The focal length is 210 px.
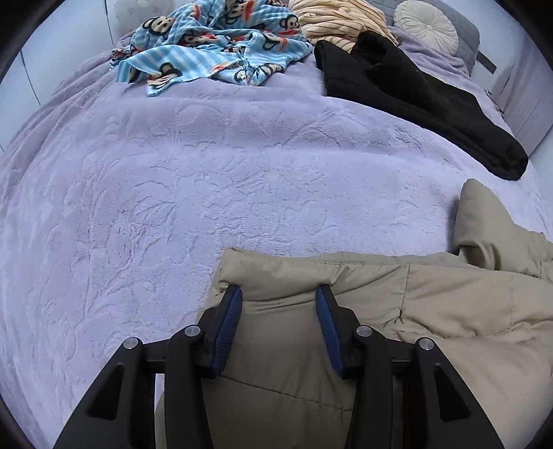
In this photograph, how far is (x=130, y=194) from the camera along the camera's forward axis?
0.435 feet

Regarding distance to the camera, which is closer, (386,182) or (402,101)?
(386,182)

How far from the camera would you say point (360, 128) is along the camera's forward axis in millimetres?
171

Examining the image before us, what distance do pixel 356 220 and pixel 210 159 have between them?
120 millimetres

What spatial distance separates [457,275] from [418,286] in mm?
40

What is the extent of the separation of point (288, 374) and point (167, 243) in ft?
0.353

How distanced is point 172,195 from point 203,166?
33 millimetres

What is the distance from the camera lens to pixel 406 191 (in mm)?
152

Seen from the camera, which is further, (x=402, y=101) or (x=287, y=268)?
(x=402, y=101)

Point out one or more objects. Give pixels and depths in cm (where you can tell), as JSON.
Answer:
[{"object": "black garment", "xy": [414, 93], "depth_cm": 19.5}, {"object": "round pale cushion", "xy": [427, 25]}, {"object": "lilac fleece blanket", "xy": [172, 190], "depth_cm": 13.9}, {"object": "puffy beige jacket", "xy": [431, 304]}, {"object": "beige striped garment", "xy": [339, 20]}, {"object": "blue monkey-print cloth", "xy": [214, 48]}]

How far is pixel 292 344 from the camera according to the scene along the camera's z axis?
107 millimetres

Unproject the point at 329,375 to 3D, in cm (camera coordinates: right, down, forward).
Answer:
(2.7, 7.3, 9.2)

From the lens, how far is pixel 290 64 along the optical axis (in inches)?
10.72

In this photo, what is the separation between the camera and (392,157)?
0.168 metres

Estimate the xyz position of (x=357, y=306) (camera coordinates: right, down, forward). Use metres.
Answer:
(0.044, 0.039, 0.110)

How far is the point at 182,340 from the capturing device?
6.8 centimetres

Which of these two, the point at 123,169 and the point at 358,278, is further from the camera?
the point at 123,169

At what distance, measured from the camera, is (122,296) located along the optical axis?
10.5 centimetres
